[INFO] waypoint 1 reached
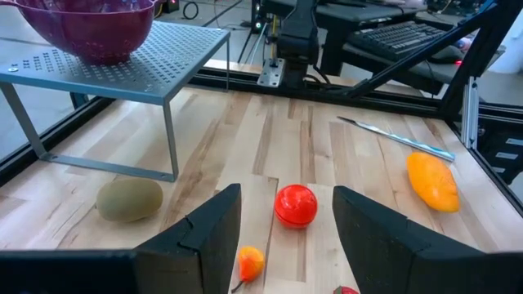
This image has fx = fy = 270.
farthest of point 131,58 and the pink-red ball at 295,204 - point 131,58
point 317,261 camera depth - 302 millimetres
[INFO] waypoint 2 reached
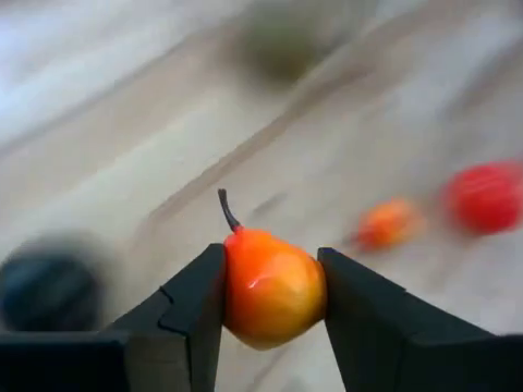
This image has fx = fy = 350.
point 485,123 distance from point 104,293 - 349 millimetres
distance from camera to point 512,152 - 329 millimetres
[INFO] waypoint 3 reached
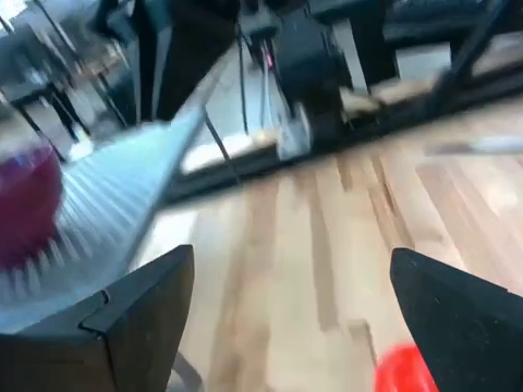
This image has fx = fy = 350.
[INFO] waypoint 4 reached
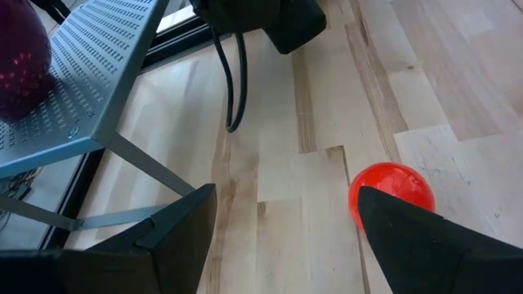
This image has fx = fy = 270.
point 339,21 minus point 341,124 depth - 87 millimetres
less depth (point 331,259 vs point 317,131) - point 331,259
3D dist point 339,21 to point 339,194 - 243 millimetres
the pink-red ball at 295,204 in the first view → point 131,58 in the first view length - 312 millimetres
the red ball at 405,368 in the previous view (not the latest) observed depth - 208 millimetres
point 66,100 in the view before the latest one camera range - 3905 millimetres
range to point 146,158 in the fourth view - 212 millimetres
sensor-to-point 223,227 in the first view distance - 75 millimetres
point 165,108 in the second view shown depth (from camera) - 254 millimetres
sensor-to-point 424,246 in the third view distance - 324 millimetres
